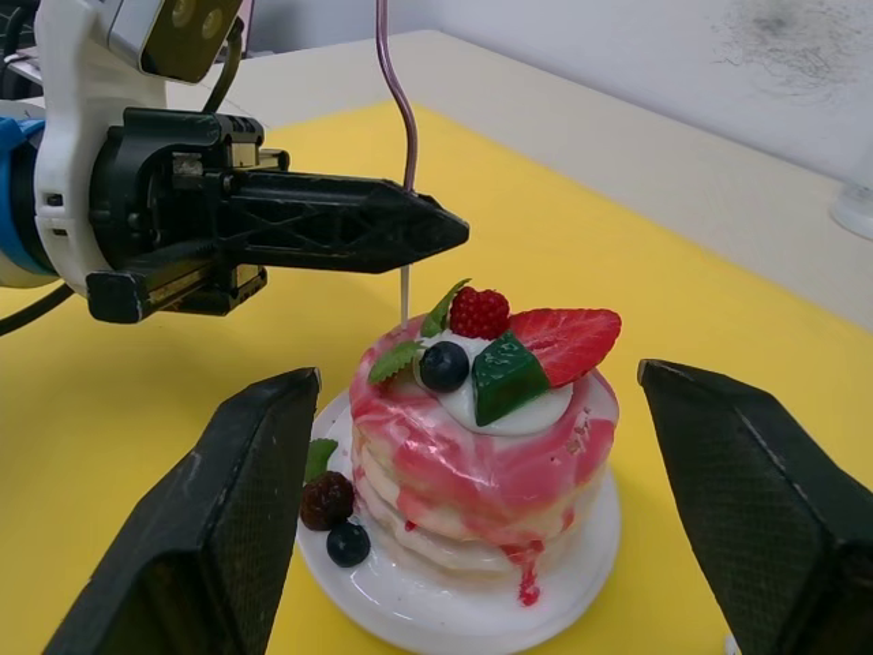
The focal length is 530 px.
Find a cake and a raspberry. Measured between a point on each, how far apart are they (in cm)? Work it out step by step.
Cake: pixel (486, 410), depth ≈ 14.4 cm
Raspberry: pixel (480, 313), depth ≈ 16.0 cm
Offset in the image plane ≈ 2.7 cm
Depth offset = 16.0 - 14.4 = 1.6 cm
Straight-line distance = √(offset in the image plane² + depth offset²) = √(2.7² + 1.6²) = 3.1 cm
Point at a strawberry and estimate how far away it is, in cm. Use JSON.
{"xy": [570, 340], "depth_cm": 15.5}
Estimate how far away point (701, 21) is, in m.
0.540
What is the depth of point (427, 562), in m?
0.169
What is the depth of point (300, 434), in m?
0.092
